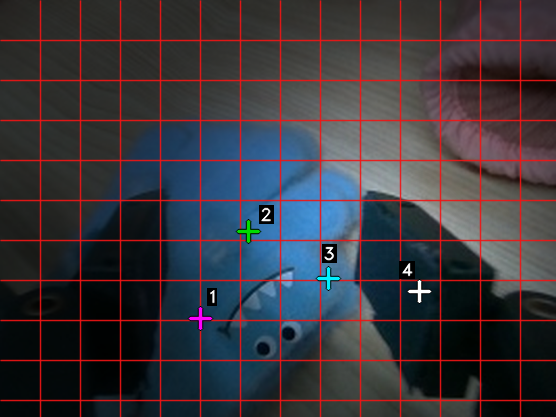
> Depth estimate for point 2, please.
Maybe 5.1 inches.
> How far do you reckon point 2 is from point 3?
It's about 1.0 inches.
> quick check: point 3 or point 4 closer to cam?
Point 4, I think.
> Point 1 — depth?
The depth is 4.1 inches.
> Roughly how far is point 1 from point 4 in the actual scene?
Around 2.0 inches.
